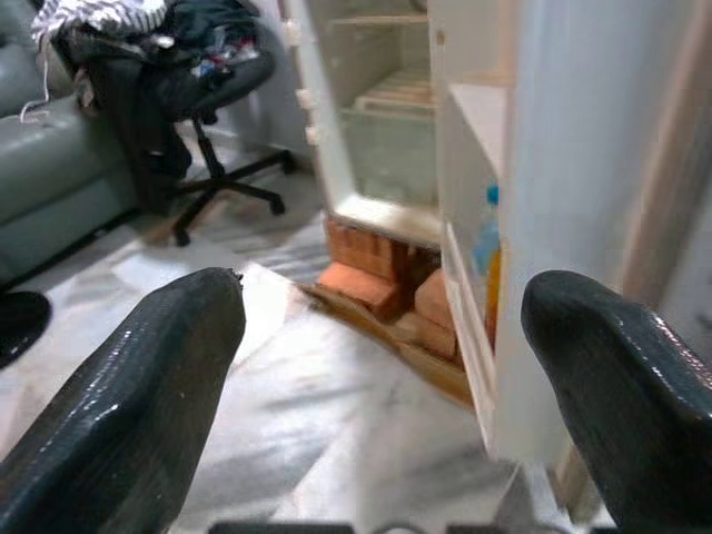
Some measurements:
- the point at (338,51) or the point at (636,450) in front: point at (636,450)
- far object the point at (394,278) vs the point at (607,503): point at (394,278)
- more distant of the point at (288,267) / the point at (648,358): point at (288,267)
